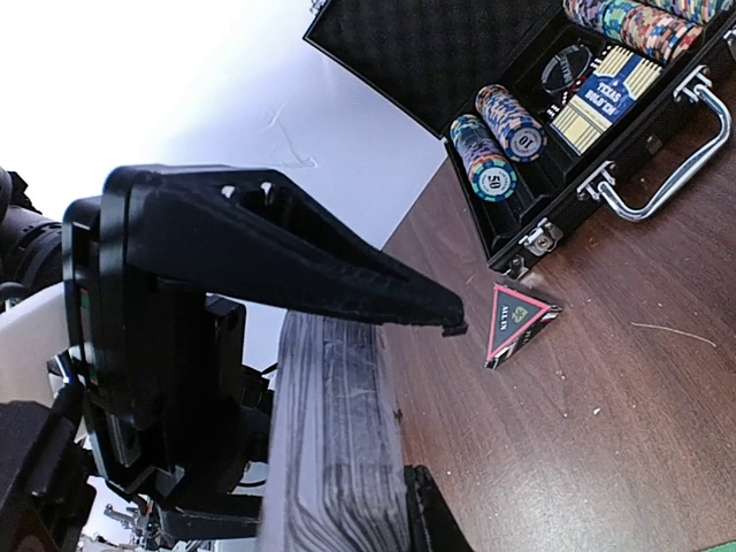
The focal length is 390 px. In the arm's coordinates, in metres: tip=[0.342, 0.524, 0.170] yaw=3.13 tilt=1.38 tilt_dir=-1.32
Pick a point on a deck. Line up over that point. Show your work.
Deck: pixel (605, 99)
Spot straight below the gripper: (620, 500)
Gap right in the image ≈ 0.129 m, ignoring height (the point only appears left of the landing spot because of the viewpoint)
Gap up in the image ≈ 0.222 m
Image right, in the arm's axes = (cos(yaw), sin(yaw)) = (cos(3.13), sin(3.13)) = (-1.000, 0.012)
Image up, in the arm's axes = (-sin(yaw), cos(yaw)) = (-0.012, -1.000)
Move = gap right · image right + gap up · image up = 0.129 · (-1.000, 0.012) + 0.222 · (-0.012, -1.000) = (-0.132, -0.220) m
Target = tip + move = (0.342, 0.524) + (-0.132, -0.220) = (0.210, 0.304) m
Length of the move = √((-0.132)² + (-0.220)²) = 0.257 m
Lined up before the move (within 0.02 m)? 0.257 ≥ 0.02, so no
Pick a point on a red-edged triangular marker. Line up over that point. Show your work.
Red-edged triangular marker: pixel (520, 322)
Spot straight below the gripper: (620, 500)
Gap right in the image ≈ -0.023 m
Gap up in the image ≈ 0.136 m
Image right, in the arm's axes = (cos(yaw), sin(yaw)) = (cos(3.13), sin(3.13)) = (-1.000, 0.012)
Image up, in the arm's axes = (-sin(yaw), cos(yaw)) = (-0.012, -1.000)
Move = gap right · image right + gap up · image up = -0.023 · (-1.000, 0.012) + 0.136 · (-0.012, -1.000) = (0.021, -0.136) m
Target = tip + move = (0.342, 0.524) + (0.021, -0.136) = (0.363, 0.388) m
Length of the move = √(0.021² + (-0.136)²) = 0.138 m
Lined up before the move (within 0.02 m)? 0.138 ≥ 0.02, so no
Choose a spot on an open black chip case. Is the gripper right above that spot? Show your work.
Open black chip case: pixel (575, 104)
Spot straight below the gripper: (620, 500)
Gap right in the image ≈ 0.112 m, ignoring height (the point only appears left of the landing spot because of the viewpoint)
Gap up in the image ≈ 0.247 m
Image right, in the arm's axes = (cos(yaw), sin(yaw)) = (cos(3.13), sin(3.13)) = (-1.000, 0.012)
Image up, in the arm's axes = (-sin(yaw), cos(yaw)) = (-0.012, -1.000)
Move = gap right · image right + gap up · image up = 0.112 · (-1.000, 0.012) + 0.247 · (-0.012, -1.000) = (-0.115, -0.246) m
Target = tip + move = (0.342, 0.524) + (-0.115, -0.246) = (0.227, 0.278) m
Length of the move = √((-0.115)² + (-0.246)²) = 0.272 m
Lined up (within 0.02 m)? 0.272 ≥ 0.02, so no
